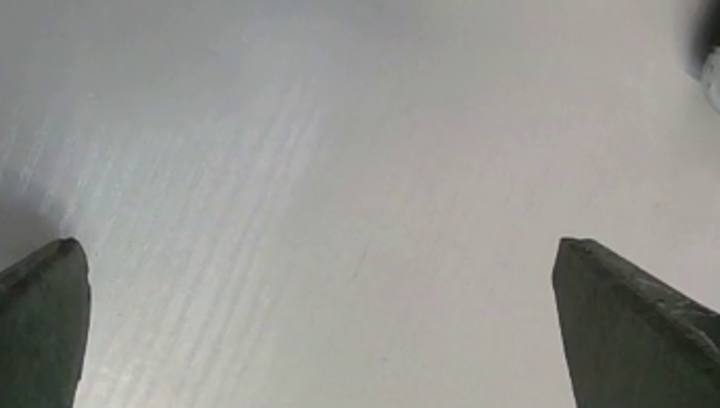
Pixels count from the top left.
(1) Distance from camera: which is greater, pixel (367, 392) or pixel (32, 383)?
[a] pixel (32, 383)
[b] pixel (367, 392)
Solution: [b] pixel (367, 392)
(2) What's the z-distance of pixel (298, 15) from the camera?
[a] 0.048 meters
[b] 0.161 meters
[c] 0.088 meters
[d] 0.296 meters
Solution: [b] 0.161 meters
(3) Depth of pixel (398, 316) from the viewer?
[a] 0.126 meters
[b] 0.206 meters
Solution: [b] 0.206 meters
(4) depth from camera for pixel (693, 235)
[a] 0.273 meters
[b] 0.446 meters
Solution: [a] 0.273 meters
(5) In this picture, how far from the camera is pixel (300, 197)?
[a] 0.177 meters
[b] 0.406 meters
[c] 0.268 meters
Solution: [a] 0.177 meters
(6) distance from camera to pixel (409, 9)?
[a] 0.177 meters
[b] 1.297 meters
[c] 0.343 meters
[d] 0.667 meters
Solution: [a] 0.177 meters
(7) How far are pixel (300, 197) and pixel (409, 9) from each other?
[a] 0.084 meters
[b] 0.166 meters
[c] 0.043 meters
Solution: [c] 0.043 meters
